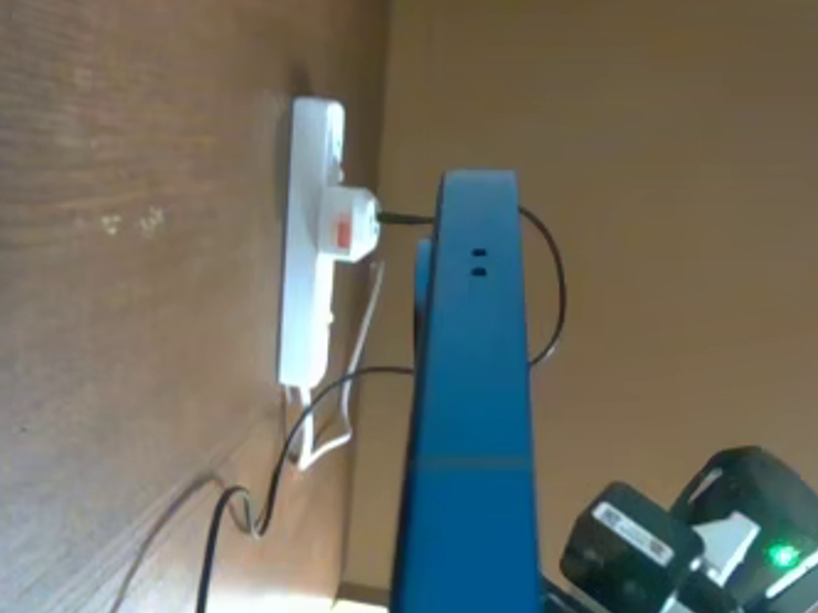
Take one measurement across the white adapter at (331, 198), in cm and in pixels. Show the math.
Actual size ~ 19.8 cm
Edge pixels: (326, 368), (335, 103)
Size in pixels = sqrt((335 - 326)**2 + (368 - 103)**2) = 265 px
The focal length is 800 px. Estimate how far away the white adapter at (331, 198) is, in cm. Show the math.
Depth = focal length * actual size / size in pixels = 800 * 19.8 / 265 = 59.8 cm
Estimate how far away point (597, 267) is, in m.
0.95
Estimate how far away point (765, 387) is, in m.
0.98
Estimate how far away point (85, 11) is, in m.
0.28
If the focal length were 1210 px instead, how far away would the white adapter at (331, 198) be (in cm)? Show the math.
Depth = focal length * actual size / size in pixels = 1210 * 19.8 / 265 = 90.4 cm
